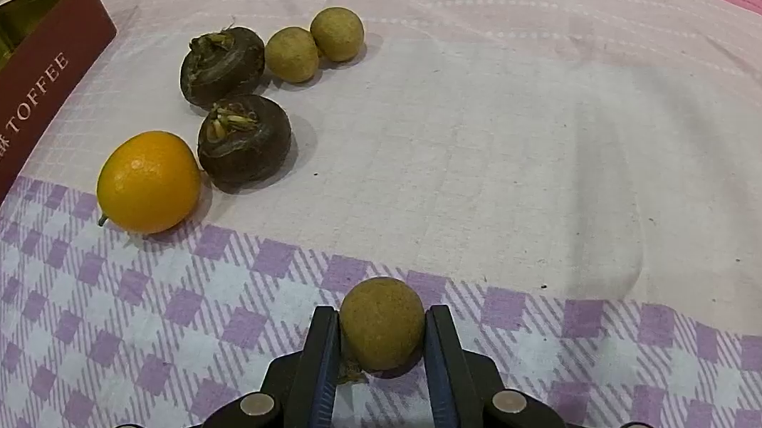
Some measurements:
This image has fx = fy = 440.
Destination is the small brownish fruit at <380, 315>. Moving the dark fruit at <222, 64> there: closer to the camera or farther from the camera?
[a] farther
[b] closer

b

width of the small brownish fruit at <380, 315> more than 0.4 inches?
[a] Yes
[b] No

a

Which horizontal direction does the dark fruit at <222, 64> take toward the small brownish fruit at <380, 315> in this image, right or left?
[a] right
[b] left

a

